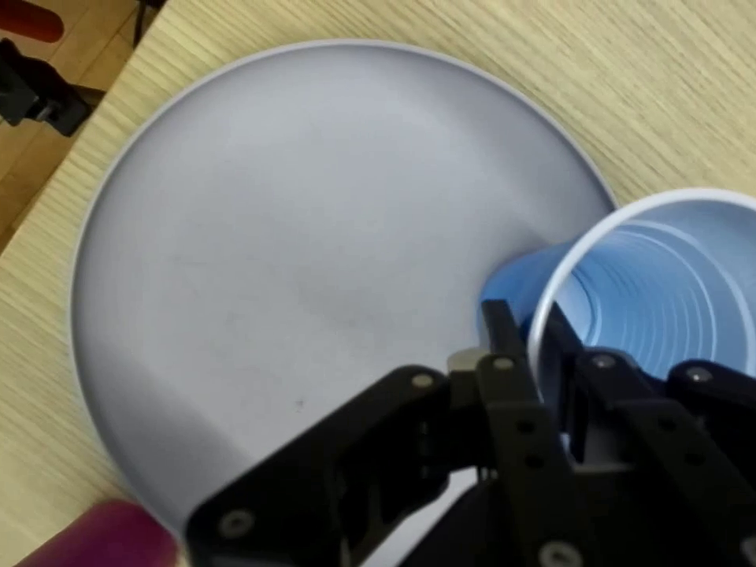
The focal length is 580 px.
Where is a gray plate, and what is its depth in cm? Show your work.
Location: (326, 191)
Edge pixels: (78, 374), (524, 98)
Size in pixels = sqrt((524 - 78)^2 + (374 - 98)^2) = 524 px
Real size ≈ 24.9 cm
Distance from the camera = focal length * real size / size in pixels = 580 * 24.9 / 524 = 27.6 cm
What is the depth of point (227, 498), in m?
0.090
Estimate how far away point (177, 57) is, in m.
0.261
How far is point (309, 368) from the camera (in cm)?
28.5
